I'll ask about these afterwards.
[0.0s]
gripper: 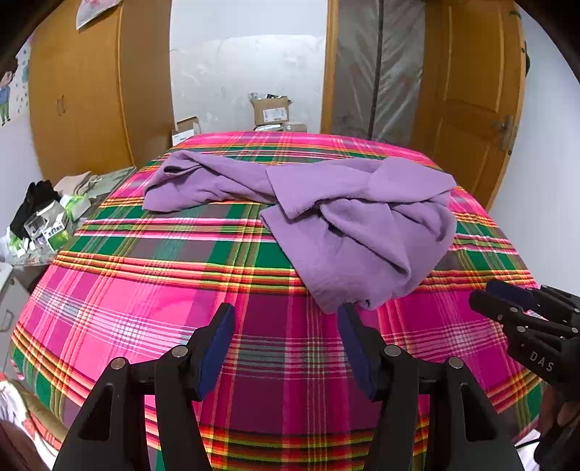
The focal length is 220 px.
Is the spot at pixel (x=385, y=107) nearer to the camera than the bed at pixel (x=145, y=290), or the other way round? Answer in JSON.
{"result": "bed at pixel (x=145, y=290)"}

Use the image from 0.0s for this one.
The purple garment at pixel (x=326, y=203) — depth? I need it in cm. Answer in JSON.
{"result_cm": 21.1}

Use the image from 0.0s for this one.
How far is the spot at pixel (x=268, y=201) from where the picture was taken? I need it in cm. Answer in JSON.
{"result_cm": 28.4}

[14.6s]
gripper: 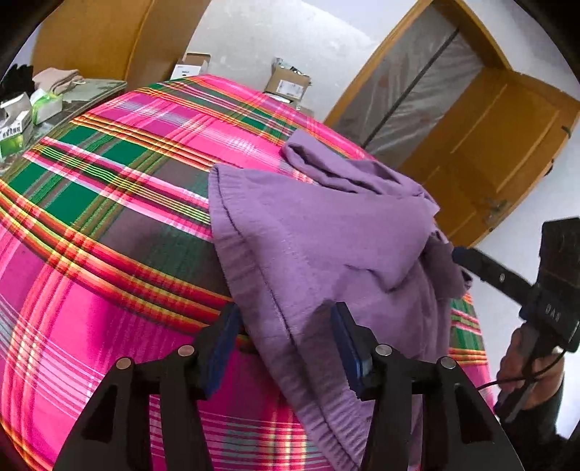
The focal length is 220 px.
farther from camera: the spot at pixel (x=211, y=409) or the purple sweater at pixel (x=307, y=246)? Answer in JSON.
{"result": "purple sweater at pixel (x=307, y=246)"}

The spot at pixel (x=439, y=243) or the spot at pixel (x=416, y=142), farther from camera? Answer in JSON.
{"result": "spot at pixel (x=416, y=142)"}

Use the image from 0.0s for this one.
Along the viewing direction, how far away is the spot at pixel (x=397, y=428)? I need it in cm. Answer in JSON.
{"result_cm": 4.1}

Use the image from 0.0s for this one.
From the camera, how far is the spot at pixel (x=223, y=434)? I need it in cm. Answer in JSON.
{"result_cm": 10.1}

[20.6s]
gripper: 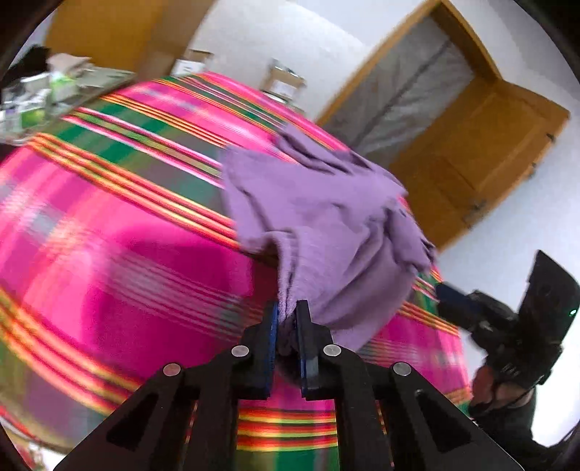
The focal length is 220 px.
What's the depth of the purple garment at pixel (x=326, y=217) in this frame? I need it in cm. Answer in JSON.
{"result_cm": 22.8}

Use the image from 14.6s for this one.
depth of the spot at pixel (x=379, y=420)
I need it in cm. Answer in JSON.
{"result_cm": 4.5}

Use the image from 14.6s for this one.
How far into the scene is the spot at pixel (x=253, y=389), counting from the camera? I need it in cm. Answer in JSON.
{"result_cm": 10.5}

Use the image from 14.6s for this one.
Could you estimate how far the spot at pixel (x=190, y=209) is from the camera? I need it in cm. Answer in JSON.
{"result_cm": 15.8}

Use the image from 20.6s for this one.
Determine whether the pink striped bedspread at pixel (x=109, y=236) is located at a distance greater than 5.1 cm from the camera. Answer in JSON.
{"result": true}

